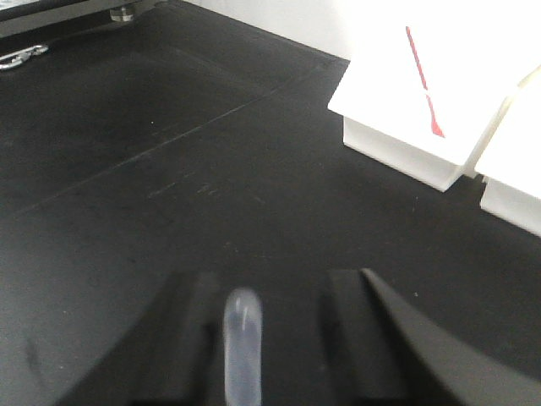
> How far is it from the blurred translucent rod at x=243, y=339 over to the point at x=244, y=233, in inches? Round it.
About 4 in.
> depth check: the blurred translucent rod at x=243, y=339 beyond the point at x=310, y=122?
No
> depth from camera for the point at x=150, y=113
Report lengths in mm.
Approximately 576 mm.
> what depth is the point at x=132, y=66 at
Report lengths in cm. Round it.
It's 70 cm away.
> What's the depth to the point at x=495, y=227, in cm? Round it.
I'd estimate 40 cm.
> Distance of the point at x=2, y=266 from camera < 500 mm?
Yes
